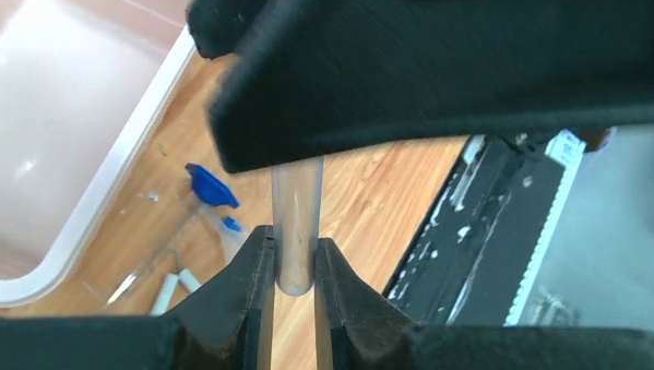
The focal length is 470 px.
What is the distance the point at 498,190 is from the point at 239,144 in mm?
504

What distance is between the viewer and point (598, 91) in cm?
7.4

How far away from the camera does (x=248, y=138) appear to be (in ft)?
0.230

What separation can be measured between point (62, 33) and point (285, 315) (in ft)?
1.108

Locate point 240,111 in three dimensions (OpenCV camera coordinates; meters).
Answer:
(-0.012, -0.011, 0.067)

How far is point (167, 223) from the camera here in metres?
0.411

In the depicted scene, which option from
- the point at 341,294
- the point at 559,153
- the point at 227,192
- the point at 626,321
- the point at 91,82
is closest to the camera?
the point at 341,294

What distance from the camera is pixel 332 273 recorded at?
0.350 feet

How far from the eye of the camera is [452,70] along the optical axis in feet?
0.234

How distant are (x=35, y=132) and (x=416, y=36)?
0.424 metres

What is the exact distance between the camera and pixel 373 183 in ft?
1.601

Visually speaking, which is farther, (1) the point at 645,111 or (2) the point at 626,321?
(2) the point at 626,321

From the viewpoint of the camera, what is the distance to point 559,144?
581 millimetres

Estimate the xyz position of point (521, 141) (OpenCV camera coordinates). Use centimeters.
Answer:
(22.5, -5.1, 56.1)

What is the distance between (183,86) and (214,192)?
129 millimetres

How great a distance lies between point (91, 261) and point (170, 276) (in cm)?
6.7

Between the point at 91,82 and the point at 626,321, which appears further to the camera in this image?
the point at 626,321

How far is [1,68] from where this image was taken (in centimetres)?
40.2

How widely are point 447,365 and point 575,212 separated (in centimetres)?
59.1

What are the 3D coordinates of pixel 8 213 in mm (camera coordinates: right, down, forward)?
(-262, 23, 369)

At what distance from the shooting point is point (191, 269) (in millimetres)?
406

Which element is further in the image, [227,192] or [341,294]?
[227,192]

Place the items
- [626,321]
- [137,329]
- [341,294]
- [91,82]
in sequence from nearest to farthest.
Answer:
[137,329] → [341,294] → [91,82] → [626,321]
